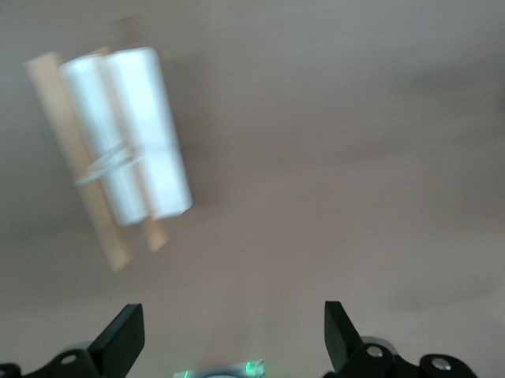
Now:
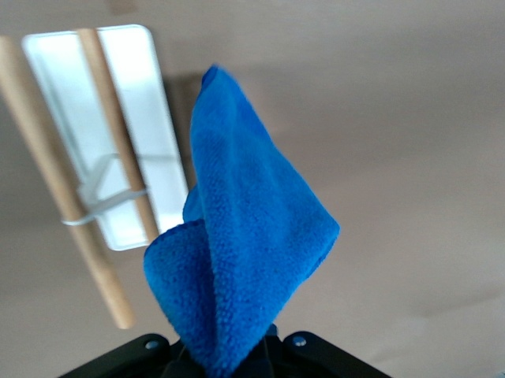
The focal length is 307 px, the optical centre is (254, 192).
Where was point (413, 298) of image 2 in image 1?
[395, 288]
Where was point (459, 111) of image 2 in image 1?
[409, 110]
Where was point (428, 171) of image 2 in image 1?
[389, 163]
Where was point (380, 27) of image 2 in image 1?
[324, 44]
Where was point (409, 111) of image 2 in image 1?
[361, 111]
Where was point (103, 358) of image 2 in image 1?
on the gripper
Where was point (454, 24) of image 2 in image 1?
[390, 39]
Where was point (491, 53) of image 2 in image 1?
[429, 61]
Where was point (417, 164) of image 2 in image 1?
[377, 157]
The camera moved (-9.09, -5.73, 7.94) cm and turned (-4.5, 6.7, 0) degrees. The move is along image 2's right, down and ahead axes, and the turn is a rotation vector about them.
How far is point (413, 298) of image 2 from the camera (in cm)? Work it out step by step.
Match in image 1: (395, 288)
Lens distortion: small
With the camera's turn undone = (395, 288) rotated by (4.5, -6.7, 0) degrees = (351, 258)
Disparity in x = 351 - 413 = -62 px
Pixels from centre = 351 - 254 = 97 px
Depth = (focal length * move right - pixels from centre * move ahead) / disparity = (307 * (-9.09) - 97 * 7.94) / (-62) = (-2790.63 - 770.18) / (-62) = -3560.81 / (-62) = 57.4 cm
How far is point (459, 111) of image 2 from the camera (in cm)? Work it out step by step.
Match in image 1: (409, 110)
Lens distortion: small
With the camera's turn undone = (409, 110) rotated by (4.5, -6.7, 0) degrees = (369, 88)
Disparity in x = 369 - 459 = -90 px
Pixels from centre = 369 - 254 = 115 px
Depth = (focal length * move right - pixels from centre * move ahead) / disparity = (307 * (-9.09) - 115 * 7.94) / (-90) = (-2790.63 - 913.1) / (-90) = -3703.73 / (-90) = 41.2 cm
